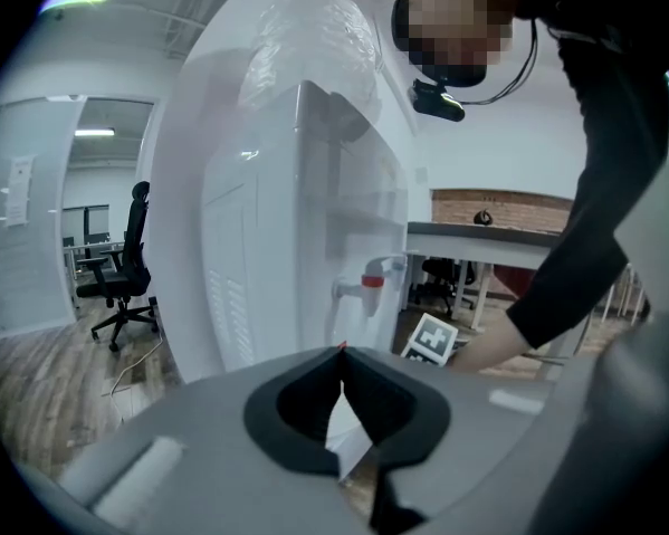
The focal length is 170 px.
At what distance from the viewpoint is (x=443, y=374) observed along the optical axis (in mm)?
62

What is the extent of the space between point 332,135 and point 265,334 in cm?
18.2

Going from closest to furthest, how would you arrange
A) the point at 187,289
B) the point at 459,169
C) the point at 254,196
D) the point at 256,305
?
the point at 254,196 → the point at 256,305 → the point at 187,289 → the point at 459,169

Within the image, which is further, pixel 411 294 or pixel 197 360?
pixel 411 294

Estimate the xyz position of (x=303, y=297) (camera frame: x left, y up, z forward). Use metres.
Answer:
(0.022, -0.021, 0.117)

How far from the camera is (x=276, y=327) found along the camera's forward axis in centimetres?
13.7

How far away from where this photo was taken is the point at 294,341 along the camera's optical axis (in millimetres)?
125

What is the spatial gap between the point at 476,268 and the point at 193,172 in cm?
207.1

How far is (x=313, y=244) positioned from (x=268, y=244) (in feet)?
0.116

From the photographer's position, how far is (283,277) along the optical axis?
118 millimetres

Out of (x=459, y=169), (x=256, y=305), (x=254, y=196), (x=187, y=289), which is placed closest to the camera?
(x=254, y=196)

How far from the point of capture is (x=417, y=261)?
2103 millimetres

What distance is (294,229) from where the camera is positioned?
0.338 ft

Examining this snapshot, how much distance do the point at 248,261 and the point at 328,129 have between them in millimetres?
130

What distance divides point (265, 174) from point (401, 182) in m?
0.235

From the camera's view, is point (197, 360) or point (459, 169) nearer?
point (197, 360)

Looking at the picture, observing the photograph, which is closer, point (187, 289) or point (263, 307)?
point (263, 307)

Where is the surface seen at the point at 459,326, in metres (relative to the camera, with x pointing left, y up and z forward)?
(-1.114, -0.537, 1.259)

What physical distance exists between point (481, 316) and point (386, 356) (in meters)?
2.000

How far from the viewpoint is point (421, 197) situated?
74.73 inches

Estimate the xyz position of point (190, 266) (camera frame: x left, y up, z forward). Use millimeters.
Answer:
(275, 1, 266)

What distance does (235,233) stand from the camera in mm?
157

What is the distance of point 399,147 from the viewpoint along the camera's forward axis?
3.943 feet
